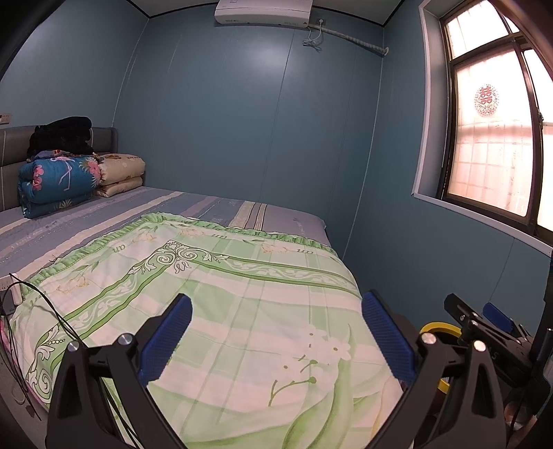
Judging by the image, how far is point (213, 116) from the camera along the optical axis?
5.276 ft

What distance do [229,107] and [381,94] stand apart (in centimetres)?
133.8

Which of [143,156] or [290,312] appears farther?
[143,156]

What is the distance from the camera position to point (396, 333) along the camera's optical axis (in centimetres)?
7.5

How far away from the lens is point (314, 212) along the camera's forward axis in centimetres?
181.7

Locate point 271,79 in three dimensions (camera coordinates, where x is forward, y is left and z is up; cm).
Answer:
(147.7, 3.9, 133.8)

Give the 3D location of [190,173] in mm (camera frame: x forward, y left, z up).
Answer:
(1781, 782, 557)

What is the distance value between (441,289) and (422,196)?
0.467 meters

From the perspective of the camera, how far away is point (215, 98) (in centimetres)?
155.1

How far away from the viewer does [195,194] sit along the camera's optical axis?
177.7 centimetres

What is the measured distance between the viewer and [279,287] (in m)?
0.587

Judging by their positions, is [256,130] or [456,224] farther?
[256,130]

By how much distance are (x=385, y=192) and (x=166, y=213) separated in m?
1.388

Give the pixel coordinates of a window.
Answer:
[494, 138]

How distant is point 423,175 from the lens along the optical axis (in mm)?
888

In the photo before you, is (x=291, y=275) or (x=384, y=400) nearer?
(x=384, y=400)

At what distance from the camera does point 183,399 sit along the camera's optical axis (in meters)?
0.227

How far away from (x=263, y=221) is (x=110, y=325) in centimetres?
106.3
